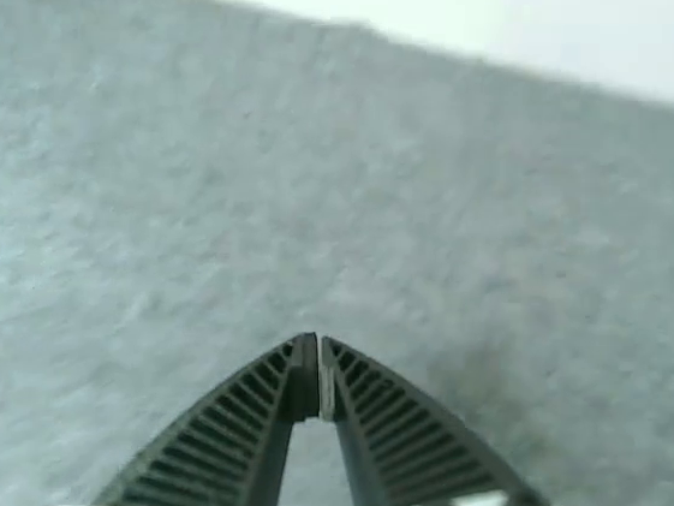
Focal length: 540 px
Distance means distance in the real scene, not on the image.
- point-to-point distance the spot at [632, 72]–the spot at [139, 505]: 515 millimeters
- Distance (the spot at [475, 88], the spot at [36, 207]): 343 millimeters
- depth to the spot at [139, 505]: 80 millimeters
